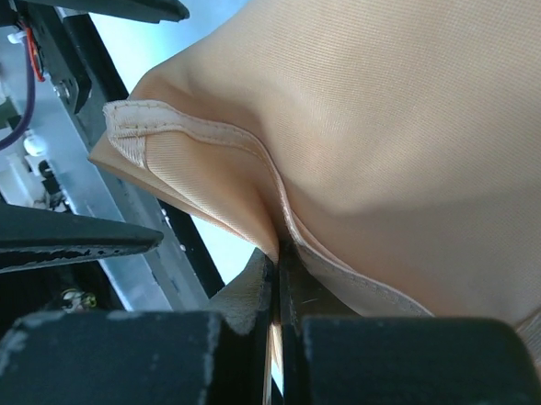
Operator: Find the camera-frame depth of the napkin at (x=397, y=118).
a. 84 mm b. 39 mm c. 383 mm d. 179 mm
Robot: a
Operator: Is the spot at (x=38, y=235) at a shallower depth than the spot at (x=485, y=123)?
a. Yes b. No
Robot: b
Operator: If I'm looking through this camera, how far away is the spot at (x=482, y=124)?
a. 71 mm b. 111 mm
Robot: a
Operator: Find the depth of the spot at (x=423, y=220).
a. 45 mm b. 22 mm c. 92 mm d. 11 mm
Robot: c
